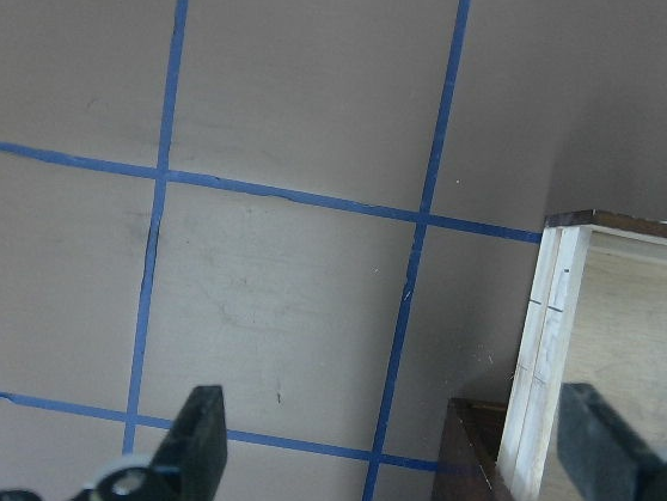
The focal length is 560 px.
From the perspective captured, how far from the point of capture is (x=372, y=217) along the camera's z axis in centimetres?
50.9

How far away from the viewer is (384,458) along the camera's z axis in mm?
542

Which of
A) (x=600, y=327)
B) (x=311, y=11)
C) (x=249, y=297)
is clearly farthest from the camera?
(x=249, y=297)

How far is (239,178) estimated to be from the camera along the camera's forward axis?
507 mm

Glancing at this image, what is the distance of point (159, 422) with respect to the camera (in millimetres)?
542

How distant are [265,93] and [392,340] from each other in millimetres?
252

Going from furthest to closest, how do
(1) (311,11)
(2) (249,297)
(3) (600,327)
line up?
1. (2) (249,297)
2. (1) (311,11)
3. (3) (600,327)

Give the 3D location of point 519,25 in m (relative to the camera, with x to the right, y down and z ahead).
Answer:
(0.162, -0.196, 0.482)

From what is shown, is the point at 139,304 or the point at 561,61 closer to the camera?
the point at 561,61

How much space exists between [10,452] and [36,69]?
0.363 m

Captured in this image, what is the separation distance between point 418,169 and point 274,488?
33.8 centimetres

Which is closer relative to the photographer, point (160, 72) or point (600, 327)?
point (600, 327)

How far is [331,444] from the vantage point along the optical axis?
54.0 cm

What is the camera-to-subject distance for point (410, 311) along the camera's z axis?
0.520 metres

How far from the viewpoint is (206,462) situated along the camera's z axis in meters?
0.127

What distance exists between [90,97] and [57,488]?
14.84 inches

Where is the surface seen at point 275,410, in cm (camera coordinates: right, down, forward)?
(-5.6, 15.4, 53.7)

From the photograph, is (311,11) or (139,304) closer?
(311,11)

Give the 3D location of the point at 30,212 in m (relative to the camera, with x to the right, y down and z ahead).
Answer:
(-0.275, -0.035, 0.516)

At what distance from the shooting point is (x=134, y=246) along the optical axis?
518mm

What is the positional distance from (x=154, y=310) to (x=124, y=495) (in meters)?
0.450

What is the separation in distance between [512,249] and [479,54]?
0.176 m

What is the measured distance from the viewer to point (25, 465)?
551mm
